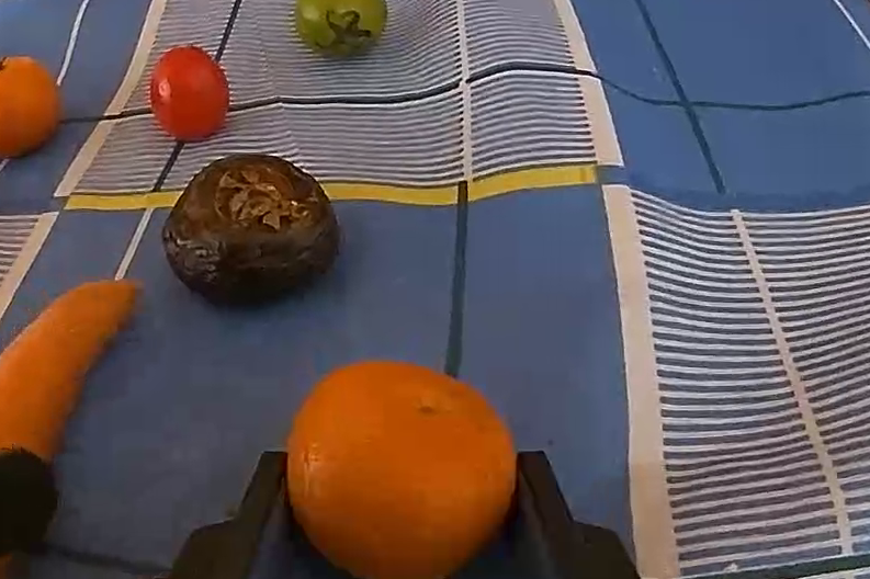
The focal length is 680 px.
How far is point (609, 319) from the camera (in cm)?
14.9
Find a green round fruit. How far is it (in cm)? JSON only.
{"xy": [339, 11], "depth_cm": 21.3}
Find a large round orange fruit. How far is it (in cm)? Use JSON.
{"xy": [400, 462], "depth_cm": 9.8}
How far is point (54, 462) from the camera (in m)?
0.135
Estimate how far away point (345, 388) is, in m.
0.111
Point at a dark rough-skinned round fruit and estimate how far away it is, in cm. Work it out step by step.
Location: (248, 234)
Endpoints: (167, 259), (327, 197)
Span in the image = √((327 − 167)² + (259 − 197)²) = 172 px
True span ≈ 4.1 cm
Depth = focal length × true span / span in the image = 680 × 4.1 / 172 = 16.2 cm
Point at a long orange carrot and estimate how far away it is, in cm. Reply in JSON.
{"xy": [22, 402], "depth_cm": 12.7}
